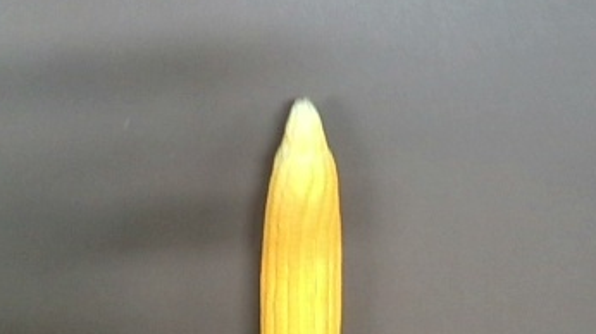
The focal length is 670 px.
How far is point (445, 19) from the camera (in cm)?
39.4
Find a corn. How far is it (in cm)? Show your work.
Location: (302, 243)
Edge pixels: (262, 271), (340, 271)
Size in the image = 340 − 262 = 78 px
True size ≈ 4.4 cm
Distance = focal length × true size ÷ size in the image = 670 × 4.4 ÷ 78 = 37.8 cm
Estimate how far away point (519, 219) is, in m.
0.419
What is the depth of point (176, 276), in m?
0.421
